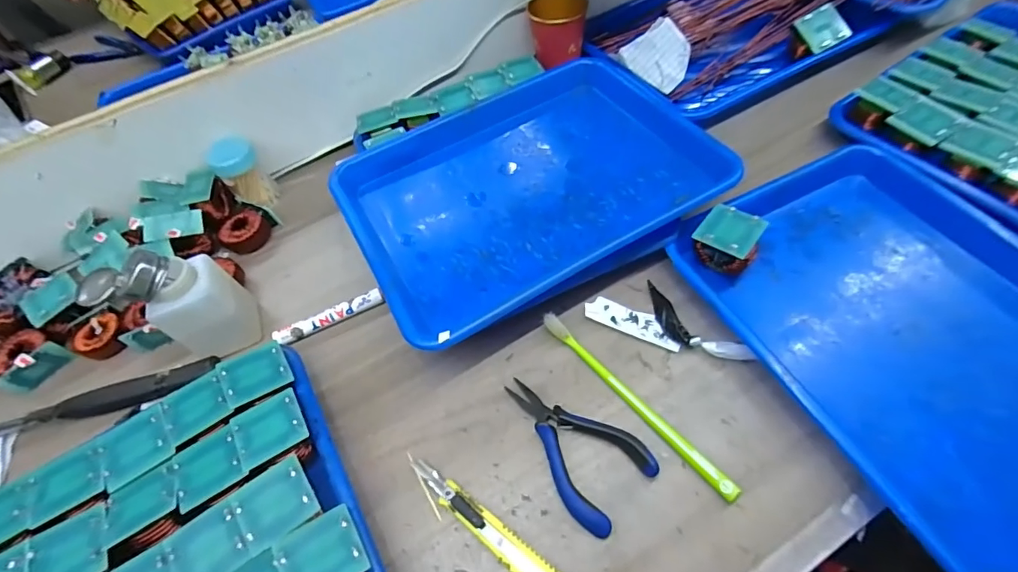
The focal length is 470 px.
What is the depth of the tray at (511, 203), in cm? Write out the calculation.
Edge pixels: (391, 315), (737, 156)
Actual size across the view ~ 37.6 cm
Size in pixels = sqrt((737 - 391)**2 + (315 - 156)**2) = 381 px
Depth = focal length * actual size / size in pixels = 470 * 37.6 / 381 = 46.4 cm
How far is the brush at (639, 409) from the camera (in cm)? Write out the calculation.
Edge pixels: (545, 314), (737, 498)
Actual size across the view ~ 20.6 cm
Size in pixels = sqrt((737 - 545)**2 + (498 - 314)**2) = 266 px
Depth = focal length * actual size / size in pixels = 470 * 20.6 / 266 = 36.4 cm
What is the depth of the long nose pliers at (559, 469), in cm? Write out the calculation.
Edge pixels: (514, 378), (606, 538)
Actual size across the view ~ 13.7 cm
Size in pixels = sqrt((606 - 514)**2 + (538 - 378)**2) = 185 px
Depth = focal length * actual size / size in pixels = 470 * 13.7 / 185 = 34.8 cm
